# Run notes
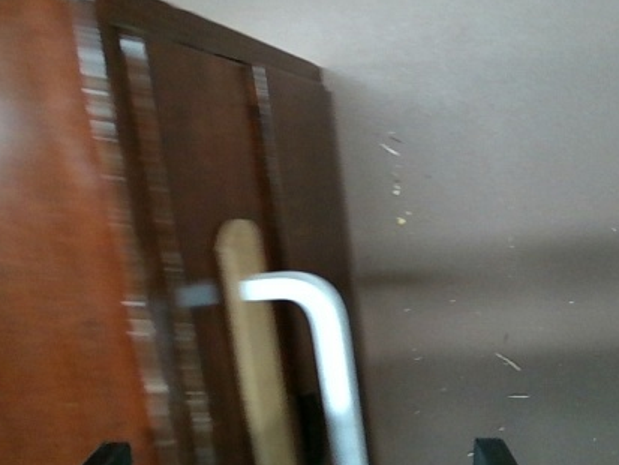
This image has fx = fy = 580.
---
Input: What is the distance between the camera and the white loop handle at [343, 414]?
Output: 7.8 in
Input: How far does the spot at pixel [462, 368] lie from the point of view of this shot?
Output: 13.5 in
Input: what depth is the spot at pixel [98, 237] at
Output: 6.0 in
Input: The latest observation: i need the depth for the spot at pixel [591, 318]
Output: 12.5 in
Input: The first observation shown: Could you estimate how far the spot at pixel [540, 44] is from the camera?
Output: 12.0 in
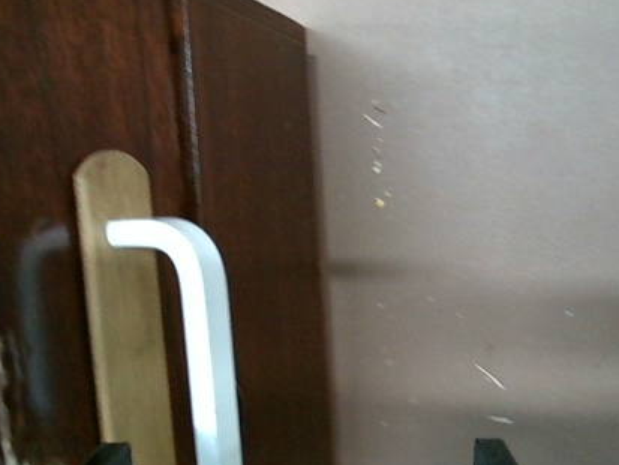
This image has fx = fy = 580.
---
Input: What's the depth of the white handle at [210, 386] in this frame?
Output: 6.4 in
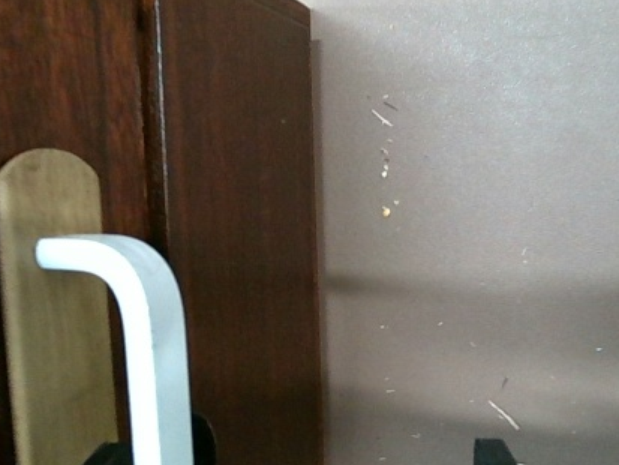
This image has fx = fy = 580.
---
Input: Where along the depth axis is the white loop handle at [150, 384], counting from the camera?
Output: 5.1 in
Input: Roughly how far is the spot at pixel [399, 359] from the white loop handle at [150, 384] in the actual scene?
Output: 6.3 in
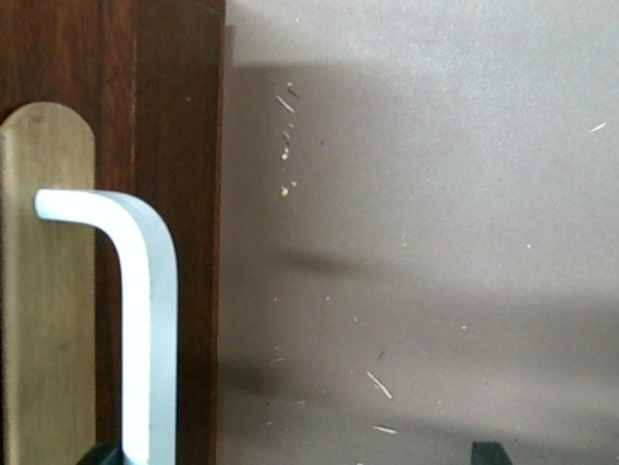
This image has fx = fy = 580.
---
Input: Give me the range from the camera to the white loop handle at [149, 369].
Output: 5.4 in
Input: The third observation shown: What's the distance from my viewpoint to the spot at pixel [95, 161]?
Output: 6.2 in
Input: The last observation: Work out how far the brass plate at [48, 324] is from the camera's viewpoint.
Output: 6.4 in
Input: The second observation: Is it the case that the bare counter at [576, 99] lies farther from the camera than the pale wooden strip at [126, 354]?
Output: yes
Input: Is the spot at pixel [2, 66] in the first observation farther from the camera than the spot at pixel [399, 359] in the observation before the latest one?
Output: no
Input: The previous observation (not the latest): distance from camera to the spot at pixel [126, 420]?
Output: 6.5 in
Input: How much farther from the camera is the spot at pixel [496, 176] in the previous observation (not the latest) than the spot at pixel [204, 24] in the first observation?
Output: 1.9 in
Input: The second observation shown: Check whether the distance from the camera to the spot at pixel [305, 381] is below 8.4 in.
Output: no
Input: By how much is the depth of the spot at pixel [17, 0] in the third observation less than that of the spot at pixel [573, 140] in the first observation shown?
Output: 6.7 in
